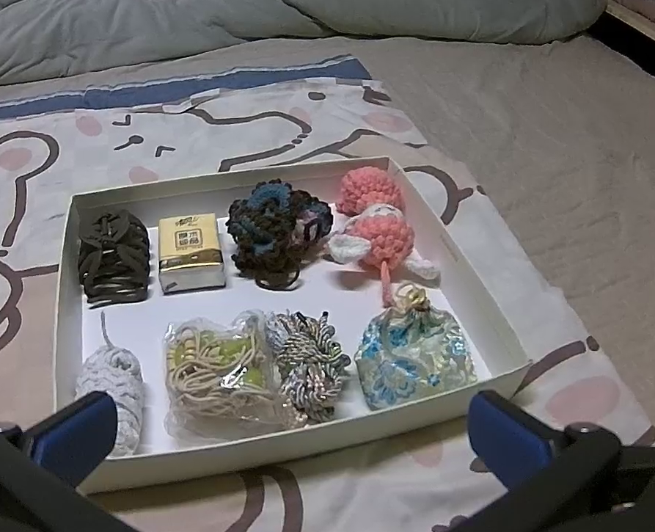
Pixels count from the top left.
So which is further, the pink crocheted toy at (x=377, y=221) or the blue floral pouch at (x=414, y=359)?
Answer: the pink crocheted toy
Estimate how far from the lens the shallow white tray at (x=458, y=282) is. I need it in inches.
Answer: about 18.0 in
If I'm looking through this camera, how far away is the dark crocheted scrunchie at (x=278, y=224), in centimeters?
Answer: about 45.1 cm
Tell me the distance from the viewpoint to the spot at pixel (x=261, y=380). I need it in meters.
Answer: about 0.344 m
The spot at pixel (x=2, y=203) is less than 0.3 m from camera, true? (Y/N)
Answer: N
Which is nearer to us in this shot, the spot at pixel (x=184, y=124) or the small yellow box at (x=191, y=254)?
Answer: the small yellow box at (x=191, y=254)
